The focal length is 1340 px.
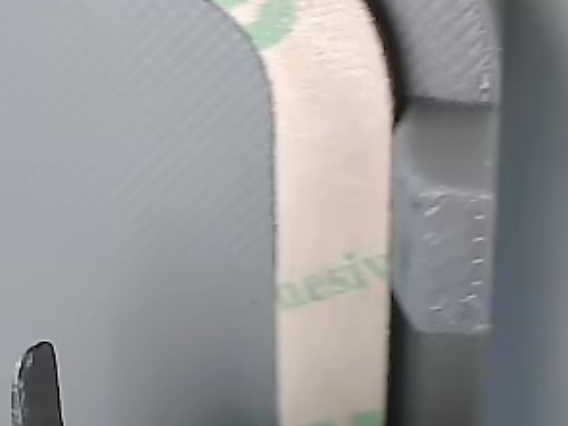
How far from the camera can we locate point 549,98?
0.553ft

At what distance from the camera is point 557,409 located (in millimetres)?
188

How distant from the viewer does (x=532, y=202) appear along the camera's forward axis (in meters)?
0.17

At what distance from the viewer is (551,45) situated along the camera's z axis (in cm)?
16.5

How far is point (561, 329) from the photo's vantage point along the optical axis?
0.18 m

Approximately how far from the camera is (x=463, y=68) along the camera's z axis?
0.380ft

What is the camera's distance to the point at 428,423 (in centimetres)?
13.1

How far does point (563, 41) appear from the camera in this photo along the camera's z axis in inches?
6.49

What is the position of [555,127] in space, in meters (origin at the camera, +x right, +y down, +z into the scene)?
(0.035, -0.011, 0.170)

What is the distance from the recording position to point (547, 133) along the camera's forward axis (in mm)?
171
